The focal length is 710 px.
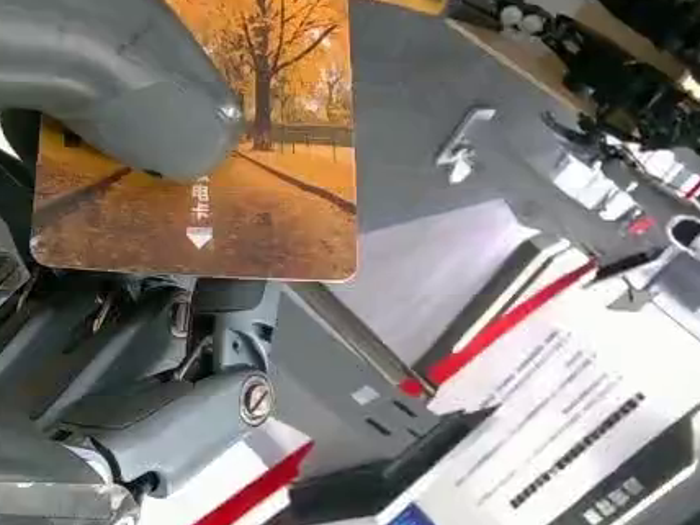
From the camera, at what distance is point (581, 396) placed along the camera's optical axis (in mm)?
8075

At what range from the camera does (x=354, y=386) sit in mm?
1371

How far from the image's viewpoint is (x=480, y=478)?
28.427ft

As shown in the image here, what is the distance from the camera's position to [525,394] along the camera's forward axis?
327.99 inches

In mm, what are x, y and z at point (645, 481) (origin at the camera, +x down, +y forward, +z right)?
(2203, 7830, 2894)

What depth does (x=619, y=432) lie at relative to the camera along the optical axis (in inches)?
313.48

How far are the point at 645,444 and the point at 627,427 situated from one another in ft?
0.71

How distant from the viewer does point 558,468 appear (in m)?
8.27

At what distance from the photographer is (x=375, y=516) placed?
110.3 cm

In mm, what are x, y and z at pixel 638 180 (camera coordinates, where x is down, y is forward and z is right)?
(-220, 2049, 748)

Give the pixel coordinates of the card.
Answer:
(282, 59)

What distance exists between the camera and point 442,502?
350.16 inches
